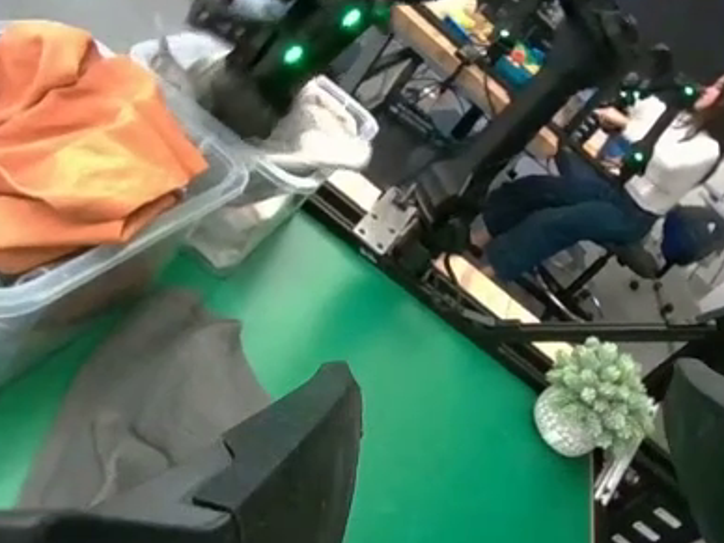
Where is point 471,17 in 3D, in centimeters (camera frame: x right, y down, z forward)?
(39.4, -91.0, 214.9)

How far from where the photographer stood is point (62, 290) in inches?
14.36

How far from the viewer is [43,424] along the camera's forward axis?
0.466m

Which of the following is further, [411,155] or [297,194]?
[411,155]

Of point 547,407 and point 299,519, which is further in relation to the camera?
point 547,407

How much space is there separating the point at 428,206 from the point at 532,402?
32.3cm

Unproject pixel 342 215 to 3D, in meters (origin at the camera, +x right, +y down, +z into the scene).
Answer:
(-0.023, -0.075, 0.830)

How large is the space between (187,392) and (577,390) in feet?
1.702

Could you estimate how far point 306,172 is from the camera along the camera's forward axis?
61.9cm

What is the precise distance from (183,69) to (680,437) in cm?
61.4

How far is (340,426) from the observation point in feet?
0.291

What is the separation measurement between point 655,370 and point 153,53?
30.15 inches

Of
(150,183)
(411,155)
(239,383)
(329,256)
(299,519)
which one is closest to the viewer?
(299,519)

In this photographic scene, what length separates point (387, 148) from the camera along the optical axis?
272.4cm

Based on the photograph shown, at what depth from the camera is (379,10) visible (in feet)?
1.724

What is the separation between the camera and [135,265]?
49.6cm

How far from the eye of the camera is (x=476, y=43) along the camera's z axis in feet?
6.582
